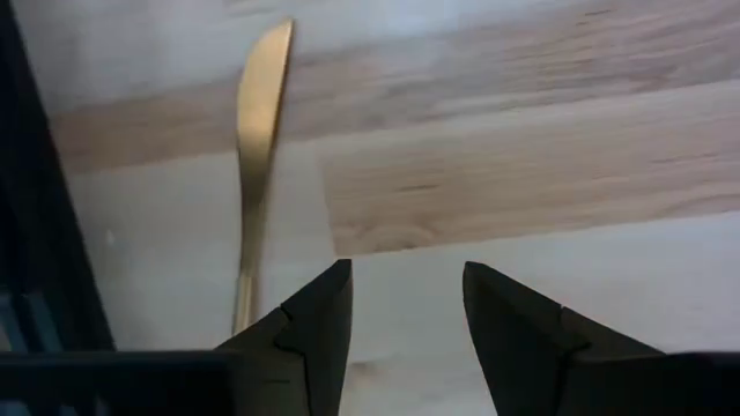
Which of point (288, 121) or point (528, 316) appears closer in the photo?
point (528, 316)

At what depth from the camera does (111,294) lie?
150 mm

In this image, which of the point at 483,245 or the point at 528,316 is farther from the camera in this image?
the point at 483,245

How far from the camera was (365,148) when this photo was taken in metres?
0.131

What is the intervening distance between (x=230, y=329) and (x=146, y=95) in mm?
93

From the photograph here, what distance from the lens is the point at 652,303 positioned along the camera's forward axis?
5.28 inches

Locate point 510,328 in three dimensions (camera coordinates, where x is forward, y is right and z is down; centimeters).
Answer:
(7.6, 2.8, 2.4)

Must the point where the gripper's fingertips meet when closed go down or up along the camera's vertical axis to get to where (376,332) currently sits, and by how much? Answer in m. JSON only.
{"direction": "down", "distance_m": 0.027}

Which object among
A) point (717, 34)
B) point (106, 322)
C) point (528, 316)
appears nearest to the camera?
point (528, 316)

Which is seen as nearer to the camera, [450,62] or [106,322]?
[450,62]

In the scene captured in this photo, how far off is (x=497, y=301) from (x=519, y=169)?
0.063m

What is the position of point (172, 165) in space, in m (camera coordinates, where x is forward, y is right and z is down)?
(0.137, -0.074, -0.017)

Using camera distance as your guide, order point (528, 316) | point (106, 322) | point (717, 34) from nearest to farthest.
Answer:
point (528, 316), point (717, 34), point (106, 322)

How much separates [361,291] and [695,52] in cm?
13.6

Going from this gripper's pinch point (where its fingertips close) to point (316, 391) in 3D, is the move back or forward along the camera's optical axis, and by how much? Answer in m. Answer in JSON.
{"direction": "back", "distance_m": 0.044}

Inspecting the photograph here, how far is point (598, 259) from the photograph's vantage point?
0.132 meters

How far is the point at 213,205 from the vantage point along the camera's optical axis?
0.456ft

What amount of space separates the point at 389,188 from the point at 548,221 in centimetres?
5.7

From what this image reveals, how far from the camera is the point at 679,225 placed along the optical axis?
0.128 metres

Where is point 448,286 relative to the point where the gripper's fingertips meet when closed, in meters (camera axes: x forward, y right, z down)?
(0.029, 0.017, 0.008)

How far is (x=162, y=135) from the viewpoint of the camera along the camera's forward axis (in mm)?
135

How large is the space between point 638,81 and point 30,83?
20.5 centimetres

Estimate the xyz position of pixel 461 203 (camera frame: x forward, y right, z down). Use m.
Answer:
(0.132, 0.031, -0.003)

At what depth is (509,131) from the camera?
126mm

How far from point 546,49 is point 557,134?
28 mm

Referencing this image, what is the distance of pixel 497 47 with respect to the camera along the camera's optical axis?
12.1 centimetres

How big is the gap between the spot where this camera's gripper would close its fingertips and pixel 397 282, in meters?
0.031
